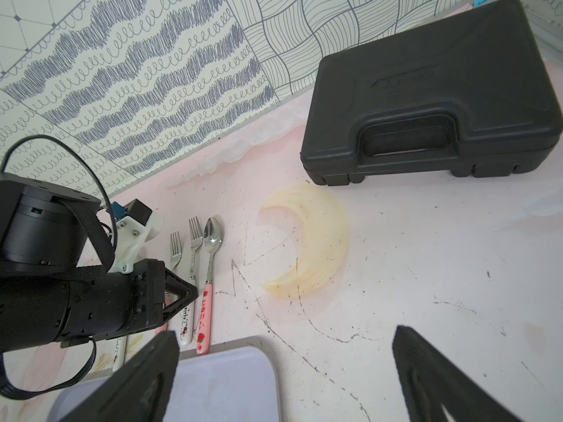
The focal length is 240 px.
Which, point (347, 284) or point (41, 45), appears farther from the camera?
point (41, 45)

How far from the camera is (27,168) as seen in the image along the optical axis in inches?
21.90

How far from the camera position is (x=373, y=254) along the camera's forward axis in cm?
26.5

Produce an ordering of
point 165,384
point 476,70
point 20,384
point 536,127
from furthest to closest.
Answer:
point 20,384, point 476,70, point 536,127, point 165,384

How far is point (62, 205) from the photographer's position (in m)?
0.195

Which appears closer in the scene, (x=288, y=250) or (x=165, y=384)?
(x=165, y=384)

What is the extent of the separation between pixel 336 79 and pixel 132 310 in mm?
364

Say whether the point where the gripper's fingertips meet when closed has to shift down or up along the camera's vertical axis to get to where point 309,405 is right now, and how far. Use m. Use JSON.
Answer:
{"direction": "down", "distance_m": 0.125}

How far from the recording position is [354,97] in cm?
29.3

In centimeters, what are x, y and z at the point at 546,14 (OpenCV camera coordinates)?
(39.9, -27.6, 34.9)

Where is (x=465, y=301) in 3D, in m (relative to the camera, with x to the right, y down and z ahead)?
(0.165, 0.076, 0.213)

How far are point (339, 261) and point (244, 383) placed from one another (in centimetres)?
16.5

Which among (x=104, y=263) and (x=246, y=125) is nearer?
(x=104, y=263)

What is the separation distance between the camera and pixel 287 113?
44.6 centimetres

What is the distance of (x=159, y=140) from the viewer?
53.9 cm

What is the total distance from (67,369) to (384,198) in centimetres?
55.7

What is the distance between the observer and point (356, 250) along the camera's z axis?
0.902ft

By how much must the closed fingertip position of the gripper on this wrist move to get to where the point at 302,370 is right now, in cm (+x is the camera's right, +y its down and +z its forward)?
(2.1, 10.4, 15.0)

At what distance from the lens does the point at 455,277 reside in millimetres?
223

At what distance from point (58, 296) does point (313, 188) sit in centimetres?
29.2

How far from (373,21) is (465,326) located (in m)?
0.454

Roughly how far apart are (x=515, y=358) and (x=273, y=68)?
0.489 m

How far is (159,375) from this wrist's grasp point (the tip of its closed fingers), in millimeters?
46

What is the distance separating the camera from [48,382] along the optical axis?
1.317 feet

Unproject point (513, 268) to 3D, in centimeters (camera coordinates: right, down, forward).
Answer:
(20.5, 4.7, 20.8)

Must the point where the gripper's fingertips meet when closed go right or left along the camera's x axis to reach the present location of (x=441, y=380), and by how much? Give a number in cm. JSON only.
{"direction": "right", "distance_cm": 4.5}

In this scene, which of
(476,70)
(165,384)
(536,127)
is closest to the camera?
(165,384)
